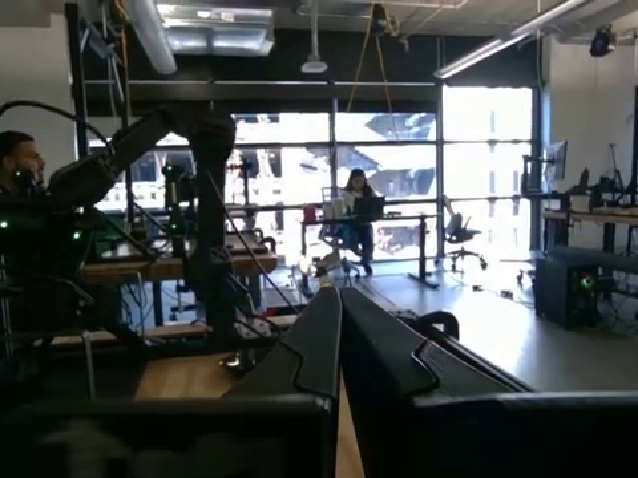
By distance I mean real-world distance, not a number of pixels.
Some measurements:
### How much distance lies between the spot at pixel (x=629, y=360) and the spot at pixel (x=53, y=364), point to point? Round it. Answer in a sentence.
It comes to 3.2 metres.

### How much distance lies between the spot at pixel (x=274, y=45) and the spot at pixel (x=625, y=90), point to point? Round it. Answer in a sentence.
It comes to 3.7 metres.

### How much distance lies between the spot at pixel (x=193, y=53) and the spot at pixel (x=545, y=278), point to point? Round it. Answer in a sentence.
It comes to 3.8 metres.

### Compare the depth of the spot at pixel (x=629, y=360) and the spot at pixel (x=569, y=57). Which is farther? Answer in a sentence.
It would be the spot at pixel (x=569, y=57).

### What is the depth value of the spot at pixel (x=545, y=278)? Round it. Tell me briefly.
Looks like 3.5 metres.

